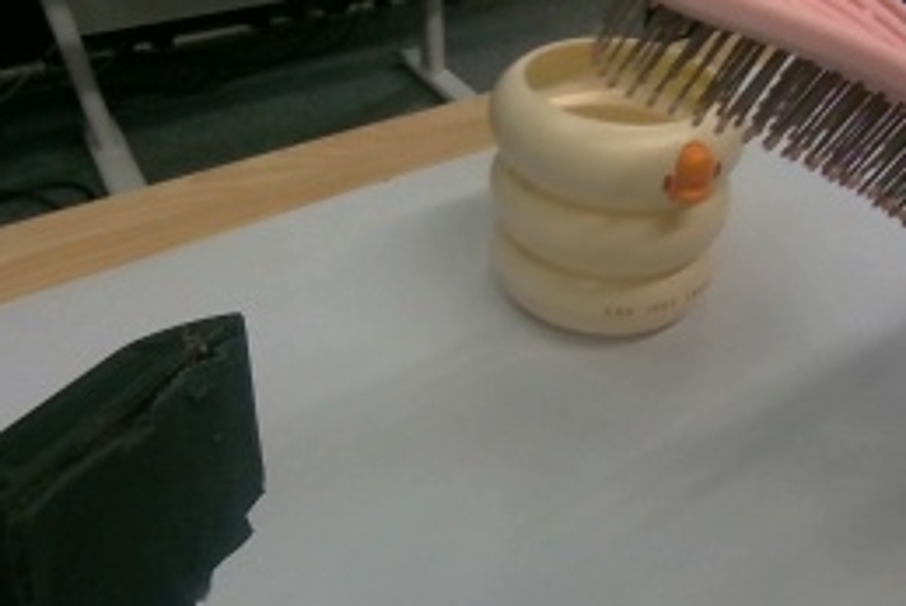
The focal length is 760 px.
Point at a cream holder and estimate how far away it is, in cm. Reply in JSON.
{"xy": [606, 173], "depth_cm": 27.2}
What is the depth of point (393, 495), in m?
0.266
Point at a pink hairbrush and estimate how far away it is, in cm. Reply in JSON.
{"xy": [809, 40], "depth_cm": 13.8}
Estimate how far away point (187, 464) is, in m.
0.074
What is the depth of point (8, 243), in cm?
38.7
